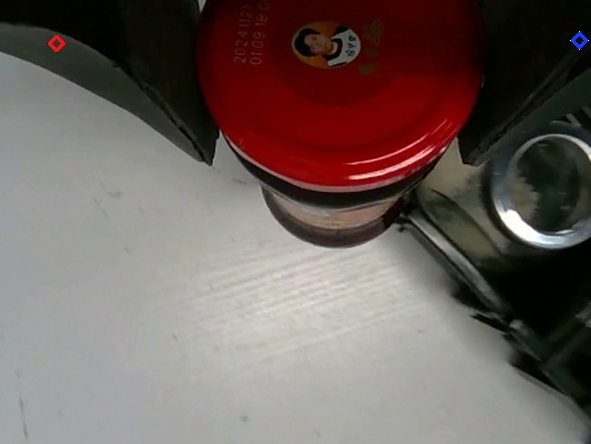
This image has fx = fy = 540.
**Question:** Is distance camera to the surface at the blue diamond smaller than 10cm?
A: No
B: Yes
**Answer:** B

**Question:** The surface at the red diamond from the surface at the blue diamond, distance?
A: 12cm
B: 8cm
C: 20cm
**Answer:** B

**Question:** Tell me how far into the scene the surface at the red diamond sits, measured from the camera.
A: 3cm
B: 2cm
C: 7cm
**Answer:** C

